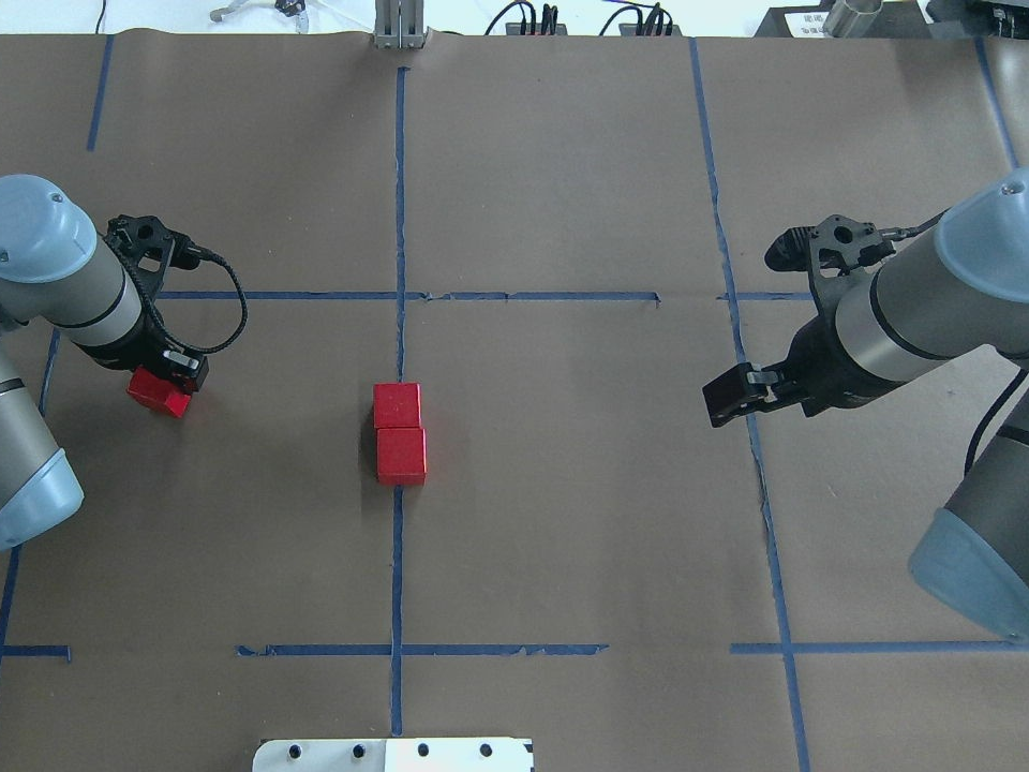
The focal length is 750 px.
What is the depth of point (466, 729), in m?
0.73
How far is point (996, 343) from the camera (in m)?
0.44
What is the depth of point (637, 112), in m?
0.99
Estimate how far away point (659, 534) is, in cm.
80.0
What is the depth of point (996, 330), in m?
0.43
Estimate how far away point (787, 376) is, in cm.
58.3
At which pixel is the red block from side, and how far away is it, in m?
(401, 451), 0.779 m
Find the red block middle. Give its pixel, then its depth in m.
(396, 403), 0.794 m
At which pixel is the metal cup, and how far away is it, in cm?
(846, 18), 107.8 cm
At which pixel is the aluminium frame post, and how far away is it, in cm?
(399, 24), 99.2 cm
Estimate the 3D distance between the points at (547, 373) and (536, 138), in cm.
33.0
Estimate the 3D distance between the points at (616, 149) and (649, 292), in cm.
21.0
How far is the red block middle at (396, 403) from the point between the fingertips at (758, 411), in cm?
35.2
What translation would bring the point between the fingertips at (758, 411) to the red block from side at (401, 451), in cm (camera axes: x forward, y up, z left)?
8.8, -4.5, 33.1
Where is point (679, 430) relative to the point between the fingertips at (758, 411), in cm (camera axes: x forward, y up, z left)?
15.4, -2.7, 1.9
